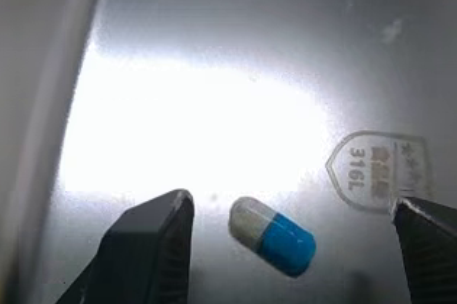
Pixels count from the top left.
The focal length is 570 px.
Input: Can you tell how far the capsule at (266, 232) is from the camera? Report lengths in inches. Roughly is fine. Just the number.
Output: 4
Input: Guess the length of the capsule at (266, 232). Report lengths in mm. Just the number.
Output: 19
